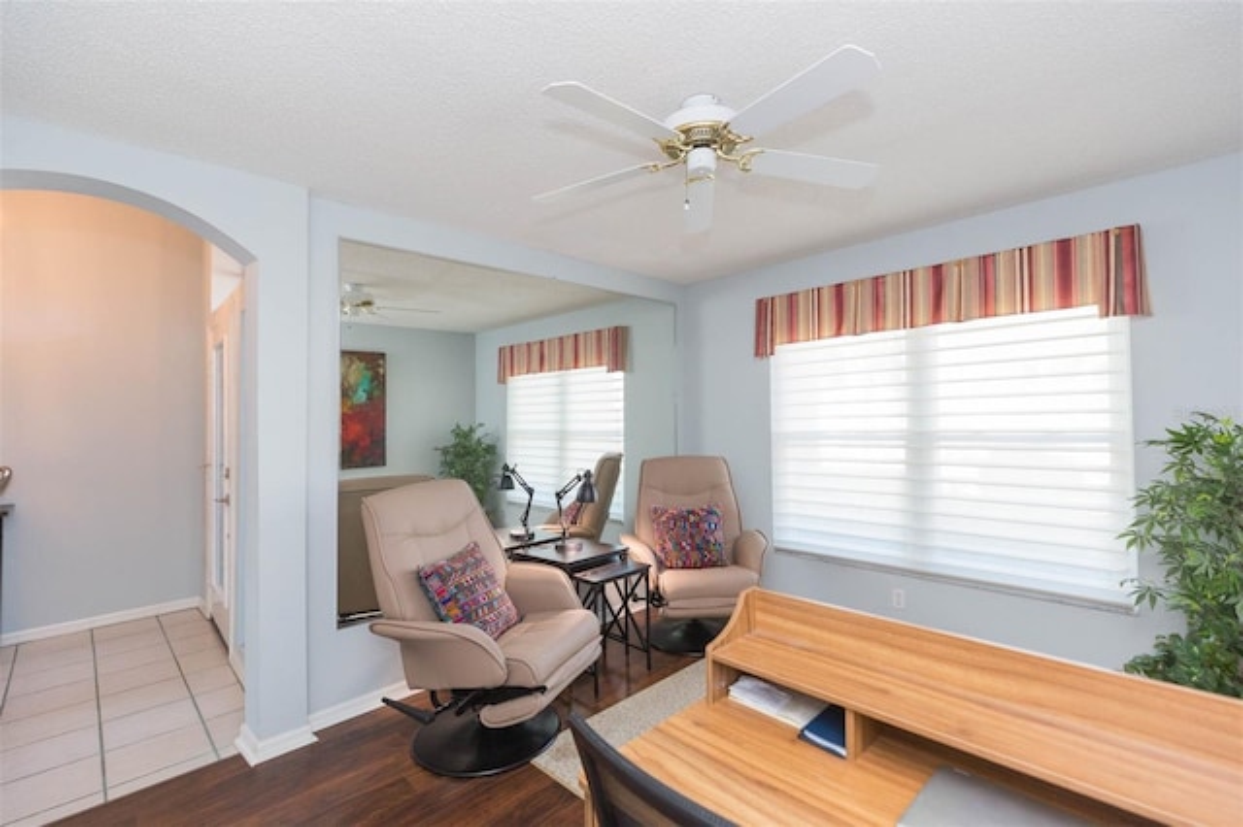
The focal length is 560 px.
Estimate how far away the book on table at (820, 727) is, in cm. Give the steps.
Edge pixels: (832, 704), (832, 754)
True span ≈ 11.3 cm
Span in the image = 754 − 704 = 50 px
Depth = focal length × true span / span in the image = 560 × 11.3 / 50 = 126.6 cm
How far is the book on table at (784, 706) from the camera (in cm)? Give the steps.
Edge pixels: (729, 685), (814, 718)
True span ≈ 22.6 cm
Span in the image = √((814 − 729)² + (718 − 685)²) = 91 px
Depth = focal length × true span / span in the image = 560 × 22.6 / 91 = 139.1 cm
